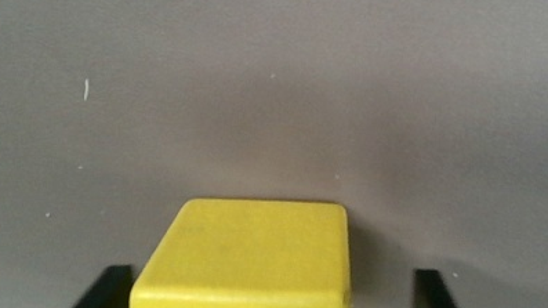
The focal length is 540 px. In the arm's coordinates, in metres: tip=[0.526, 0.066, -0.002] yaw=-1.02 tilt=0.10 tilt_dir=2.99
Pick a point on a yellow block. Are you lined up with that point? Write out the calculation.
Yellow block: pixel (243, 299)
Going straight down, the gripper lands at: (278, 287)
Gap right in the picture ≈ -0.002 m
Gap up in the picture ≈ 0.021 m, ignoring height (the point only appears below the landing spot because of the viewpoint)
Picture right, in the arm's axes = (cos(yaw), sin(yaw)) = (cos(-1.02), sin(-1.02)) = (0.523, -0.852)
Picture up, in the arm's axes = (-sin(yaw), cos(yaw)) = (0.852, 0.523)
Move = gap right * picture right + gap up * picture up = -0.002 * (0.523, -0.852) + 0.021 * (0.852, 0.523) = (0.017, 0.013) m
Target = tip + move = (0.526, 0.066) + (0.017, 0.013) = (0.543, 0.079) m
Length of the move = sqrt(0.017^2 + 0.013^2) = 0.021 m
Lined up (within 0.02 m)? 0.021 >= 0.02, so no
